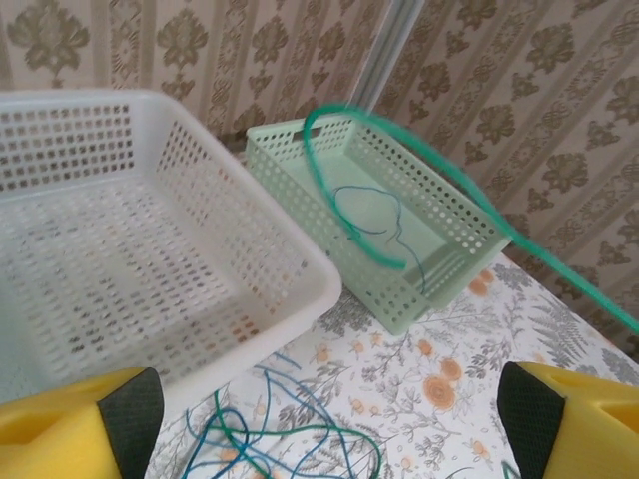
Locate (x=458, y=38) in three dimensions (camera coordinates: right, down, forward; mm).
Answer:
(237, -353, 674)

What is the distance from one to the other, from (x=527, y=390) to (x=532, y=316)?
590 mm

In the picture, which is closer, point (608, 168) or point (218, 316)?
point (218, 316)

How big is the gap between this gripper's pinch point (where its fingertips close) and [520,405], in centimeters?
4.3

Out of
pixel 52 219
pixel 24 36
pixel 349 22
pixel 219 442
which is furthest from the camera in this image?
pixel 349 22

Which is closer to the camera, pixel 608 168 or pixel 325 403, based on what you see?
pixel 325 403

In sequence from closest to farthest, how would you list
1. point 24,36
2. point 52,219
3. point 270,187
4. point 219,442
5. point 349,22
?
point 219,442 → point 24,36 → point 52,219 → point 270,187 → point 349,22

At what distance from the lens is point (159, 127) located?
0.470 meters

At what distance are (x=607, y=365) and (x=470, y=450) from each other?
32.4 cm

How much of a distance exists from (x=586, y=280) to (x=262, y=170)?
0.578m

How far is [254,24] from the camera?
0.522 metres

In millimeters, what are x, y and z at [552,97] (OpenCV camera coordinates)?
(363, -226, 609)

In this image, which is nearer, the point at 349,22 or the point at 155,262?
the point at 155,262

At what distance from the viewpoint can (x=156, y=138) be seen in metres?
0.476

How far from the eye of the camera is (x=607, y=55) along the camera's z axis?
55.0 cm

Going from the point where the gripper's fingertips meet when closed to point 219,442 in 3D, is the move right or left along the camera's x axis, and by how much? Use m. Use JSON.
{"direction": "left", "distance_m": 0.089}

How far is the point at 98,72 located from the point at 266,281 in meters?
0.295

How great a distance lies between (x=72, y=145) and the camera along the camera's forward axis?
42.4 cm

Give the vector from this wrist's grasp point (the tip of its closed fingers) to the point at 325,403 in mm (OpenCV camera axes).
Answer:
(1, 127, 289)

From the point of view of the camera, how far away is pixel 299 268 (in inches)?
14.89

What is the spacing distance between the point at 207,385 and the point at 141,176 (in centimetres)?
34.0

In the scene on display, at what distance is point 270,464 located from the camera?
12.87 inches

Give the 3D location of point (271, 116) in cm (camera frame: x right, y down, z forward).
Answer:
(-9.0, -21.6, 67.8)

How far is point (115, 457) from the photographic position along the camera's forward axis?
0.076m

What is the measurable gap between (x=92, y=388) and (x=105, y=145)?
1.468ft

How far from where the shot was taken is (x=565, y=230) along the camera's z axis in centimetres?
65.9

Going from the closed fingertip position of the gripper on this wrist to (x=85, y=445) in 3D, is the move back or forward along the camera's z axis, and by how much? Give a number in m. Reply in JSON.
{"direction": "back", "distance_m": 0.027}
